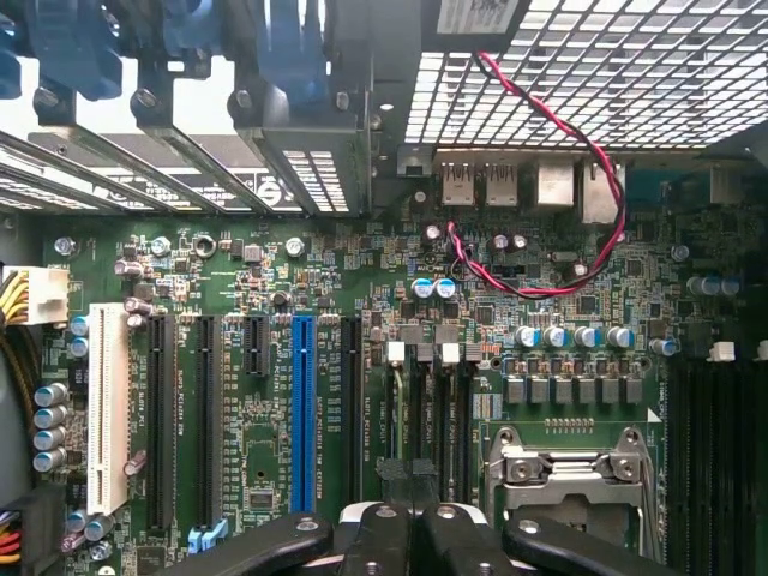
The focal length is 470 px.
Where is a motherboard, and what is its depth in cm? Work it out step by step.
Pixel: (281, 360)
Edge pixels: (69, 397), (666, 379)
Apparent size = sqrt((666 - 69)**2 + (397 - 379)**2) = 597 px
True size ~ 26.3 cm
Depth = focal length * true size / apparent size = 470 * 26.3 / 597 = 20.7 cm
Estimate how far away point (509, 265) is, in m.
0.199
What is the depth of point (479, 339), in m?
0.208
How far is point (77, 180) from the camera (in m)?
0.156
